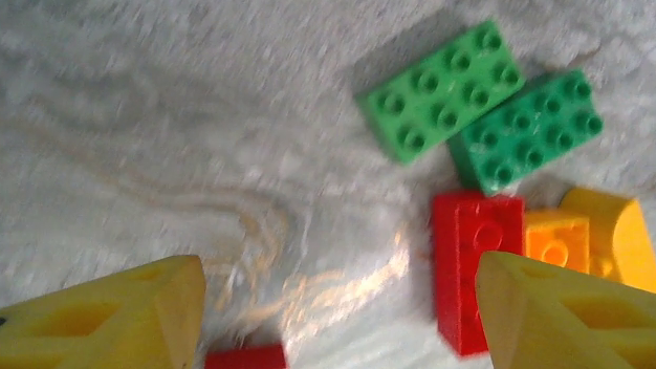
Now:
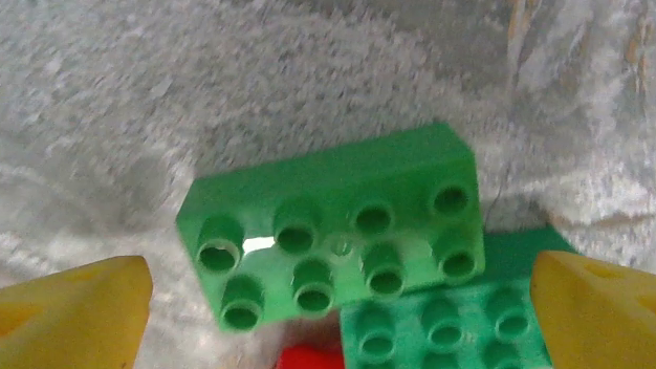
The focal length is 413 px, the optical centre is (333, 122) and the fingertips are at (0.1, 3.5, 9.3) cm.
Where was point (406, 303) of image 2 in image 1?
[493, 116]
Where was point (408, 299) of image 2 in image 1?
[493, 113]
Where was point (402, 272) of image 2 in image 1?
[486, 92]
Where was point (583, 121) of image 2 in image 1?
[536, 5]
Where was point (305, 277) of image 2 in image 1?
[439, 109]
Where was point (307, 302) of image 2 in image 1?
[445, 123]
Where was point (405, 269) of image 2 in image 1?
[486, 91]
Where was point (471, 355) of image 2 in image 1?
[539, 139]
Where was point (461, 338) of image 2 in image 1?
[531, 124]
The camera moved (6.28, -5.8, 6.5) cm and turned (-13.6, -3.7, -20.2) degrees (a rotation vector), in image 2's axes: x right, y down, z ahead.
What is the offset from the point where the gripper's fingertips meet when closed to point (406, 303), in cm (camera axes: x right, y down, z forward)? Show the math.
In image 1: (493, 116)
Lens distortion: small
With the camera's turn undone = (493, 116) rotated by (13.6, 3.7, 20.2) degrees = (536, 80)
Shift in y = 80 - 303 = -223 px
Pixels from centre = 80 - 122 = -42 px
Depth = (focal length * move down - pixels from centre * move ahead) / shift = (413 * (-5.8) - (-42) * 6.5) / (-223) = (-2395.4 - (-273)) / (-223) = -2122.4 / (-223) = 9.5 cm
Right of the camera = (x - centre x) * depth / focal length = (406 - 333) * 9.5 / 413 = 1.7 cm
Down from the camera = (y - centre y) * depth / focal length = (303 - 122) * 9.5 / 413 = 4.2 cm
From the fingertips = (right, down, depth) - fingertips = (1.7, 4.2, 9.5) - (0.1, 3.5, 9.3) = (1.6, 0.7, 0.2) cm
Would closing now pinch that exact spot? yes
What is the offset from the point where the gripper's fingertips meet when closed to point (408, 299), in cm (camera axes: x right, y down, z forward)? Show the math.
In image 1: (493, 113)
Lens distortion: small
With the camera's turn undone = (493, 113) rotated by (13.6, 3.7, 20.2) degrees = (538, 77)
Shift in y = 77 - 299 = -222 px
Pixels from centre = 77 - 122 = -45 px
Depth = (focal length * move down - pixels from centre * move ahead) / shift = (413 * (-5.8) - (-45) * 6.5) / (-222) = (-2395.4 - (-292.5)) / (-222) = -2102.9 / (-222) = 9.5 cm
Right of the camera = (x - centre x) * depth / focal length = (408 - 333) * 9.5 / 413 = 1.7 cm
Down from the camera = (y - centre y) * depth / focal length = (299 - 122) * 9.5 / 413 = 4.1 cm
From the fingertips = (right, down, depth) - fingertips = (1.7, 4.1, 9.5) - (0.1, 3.5, 9.3) = (1.6, 0.6, 0.2) cm
Would closing now pinch that exact spot? yes
